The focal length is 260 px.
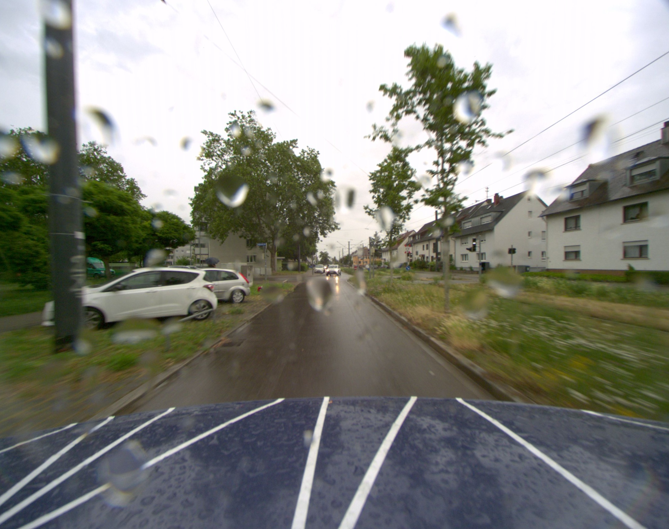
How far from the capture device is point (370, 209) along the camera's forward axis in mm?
11123

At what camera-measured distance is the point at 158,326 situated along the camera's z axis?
6.99m

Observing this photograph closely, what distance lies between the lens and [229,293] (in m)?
9.99

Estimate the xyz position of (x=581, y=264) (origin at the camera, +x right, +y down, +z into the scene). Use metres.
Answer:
(22.25, -0.01, 24.09)

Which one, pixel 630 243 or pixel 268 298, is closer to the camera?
pixel 268 298

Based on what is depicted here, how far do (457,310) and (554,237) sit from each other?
26.7m

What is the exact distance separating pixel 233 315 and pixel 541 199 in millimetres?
43152

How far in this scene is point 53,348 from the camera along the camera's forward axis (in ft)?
15.3

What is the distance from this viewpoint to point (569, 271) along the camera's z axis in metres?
25.4

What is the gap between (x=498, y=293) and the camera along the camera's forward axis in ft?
41.1

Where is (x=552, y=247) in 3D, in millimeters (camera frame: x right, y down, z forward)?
(22113, -1692, 27172)

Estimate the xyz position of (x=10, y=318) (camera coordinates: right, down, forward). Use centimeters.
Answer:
(-941, 157, 713)

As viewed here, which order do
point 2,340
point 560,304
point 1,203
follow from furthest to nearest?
point 560,304 > point 1,203 > point 2,340

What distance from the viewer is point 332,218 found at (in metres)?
38.8

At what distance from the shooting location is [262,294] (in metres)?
13.3

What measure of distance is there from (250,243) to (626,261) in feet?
130

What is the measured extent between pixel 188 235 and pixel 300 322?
498 inches

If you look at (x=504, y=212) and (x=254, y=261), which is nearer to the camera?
(x=504, y=212)

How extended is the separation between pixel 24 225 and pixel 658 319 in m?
18.2

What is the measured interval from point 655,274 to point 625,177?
10.6 meters

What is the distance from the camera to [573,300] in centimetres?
1097

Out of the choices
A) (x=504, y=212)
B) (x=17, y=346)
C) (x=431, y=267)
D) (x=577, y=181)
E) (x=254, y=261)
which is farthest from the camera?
(x=431, y=267)

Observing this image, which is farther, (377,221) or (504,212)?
(504,212)
